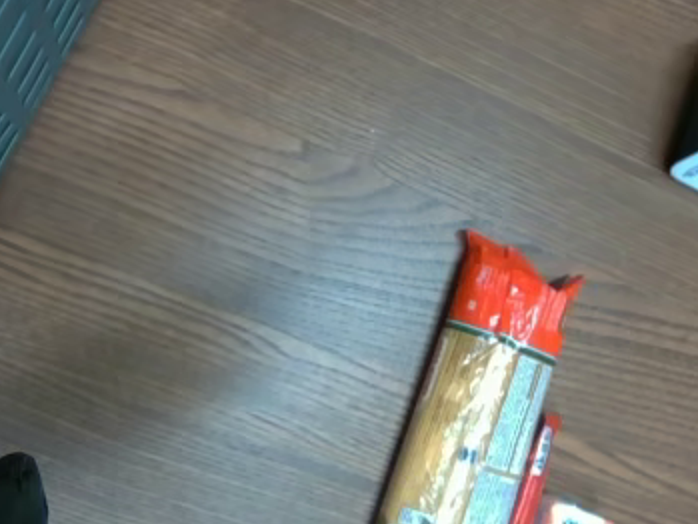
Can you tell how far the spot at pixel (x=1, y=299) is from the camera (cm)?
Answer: Its depth is about 39.0 cm.
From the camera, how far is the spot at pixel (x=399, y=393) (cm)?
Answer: Approximately 43.8 cm.
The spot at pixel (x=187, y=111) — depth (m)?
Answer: It's about 0.419 m away.
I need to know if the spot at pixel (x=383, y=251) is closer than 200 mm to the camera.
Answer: no
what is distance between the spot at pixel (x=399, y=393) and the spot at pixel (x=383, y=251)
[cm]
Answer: Roughly 9.7 cm.
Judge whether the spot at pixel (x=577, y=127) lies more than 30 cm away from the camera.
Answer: yes
